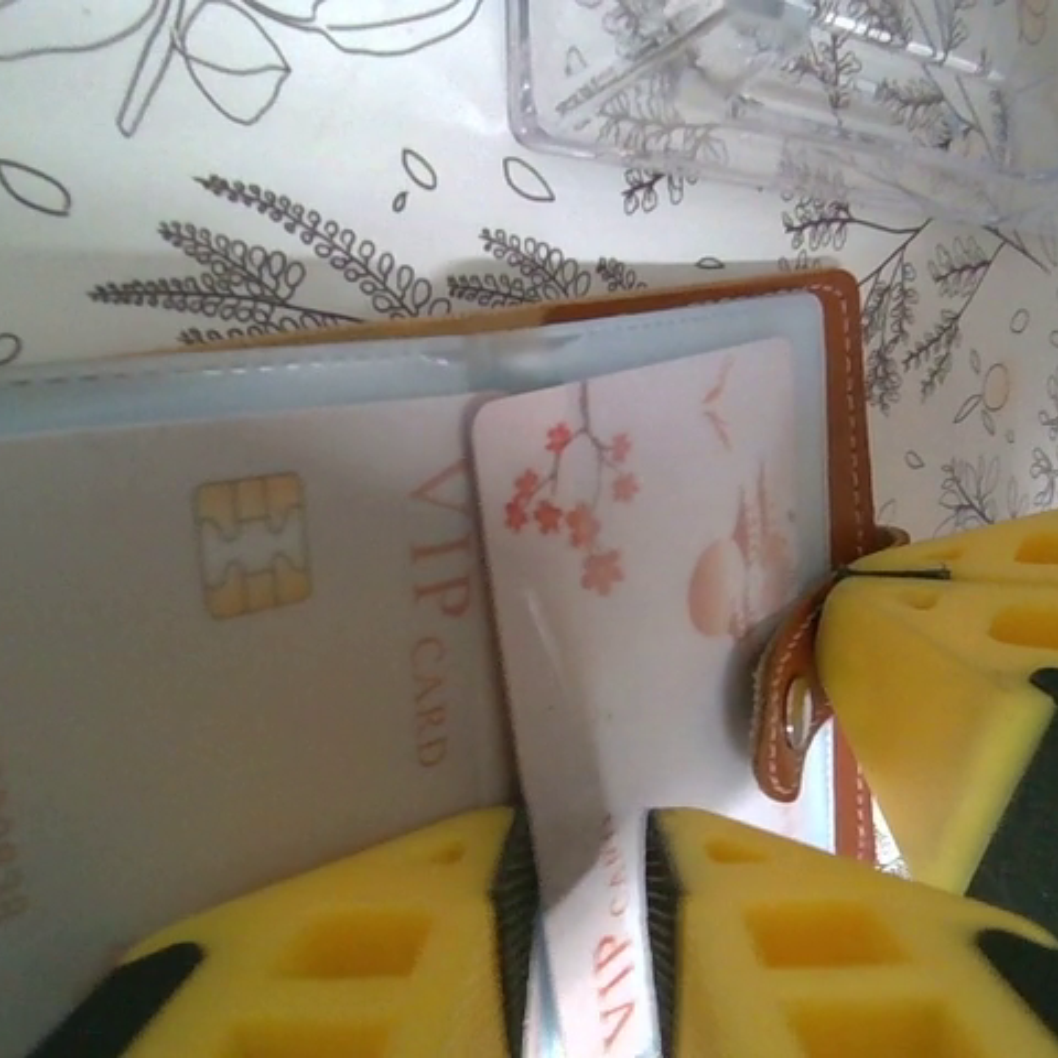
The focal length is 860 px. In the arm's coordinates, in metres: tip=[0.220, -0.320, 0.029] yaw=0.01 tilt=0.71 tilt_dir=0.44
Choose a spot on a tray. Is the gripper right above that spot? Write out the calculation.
Tray: pixel (851, 91)
Spot straight below the gripper: (588, 844)
Offset right in the picture ≈ 0.060 m
Offset up in the picture ≈ 0.090 m
Picture right, in the arm's axes = (cos(yaw), sin(yaw)) = (cos(0.01), sin(0.01)) = (1.000, 0.010)
Picture up, in the arm's axes = (-sin(yaw), cos(yaw)) = (-0.010, 1.000)
Move = offset right × picture right + offset up × picture up = 0.060 × (1.000, 0.010) + 0.090 × (-0.010, 1.000) = (0.059, 0.091) m
Goal = tip + move = (0.220, -0.320) + (0.059, 0.091) = (0.279, -0.229) m
Length of the move = √(0.059² + 0.091²) = 0.108 m
Lined up (within 0.02 m)? 0.108 ≥ 0.02, so no
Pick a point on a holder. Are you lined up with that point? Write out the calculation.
Holder: pixel (845, 397)
Spot straight below the gripper: (588, 844)
Offset right in the picture ≈ 0.054 m
Offset up in the picture ≈ 0.046 m
Picture right, in the arm's axes = (cos(yaw), sin(yaw)) = (cos(0.01), sin(0.01)) = (1.000, 0.010)
Picture up, in the arm's axes = (-sin(yaw), cos(yaw)) = (-0.010, 1.000)
Move = offset right × picture right + offset up × picture up = 0.054 × (1.000, 0.010) + 0.046 × (-0.010, 1.000) = (0.054, 0.047) m
Goal = tip + move = (0.220, -0.320) + (0.054, 0.047) = (0.274, -0.273) m
Length of the move = √(0.054² + 0.047²) = 0.072 m
Lined up (within 0.02 m)? 0.072 ≥ 0.02, so no
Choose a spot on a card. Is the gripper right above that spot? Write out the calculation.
Card: pixel (631, 574)
Spot straight below the gripper: (588, 844)
Offset right in the picture ≈ 0.007 m
Offset up in the picture ≈ 0.029 m
Picture right, in the arm's axes = (cos(yaw), sin(yaw)) = (cos(0.01), sin(0.01)) = (1.000, 0.010)
Picture up, in the arm's axes = (-sin(yaw), cos(yaw)) = (-0.010, 1.000)
Move = offset right × picture right + offset up × picture up = 0.007 × (1.000, 0.010) + 0.029 × (-0.010, 1.000) = (0.007, 0.029) m
Goal = tip + move = (0.220, -0.320) + (0.007, 0.029) = (0.227, -0.291) m
Length of the move = √(0.007² + 0.029²) = 0.030 m
Lined up (within 0.02 m)? 0.030 ≥ 0.02, so no
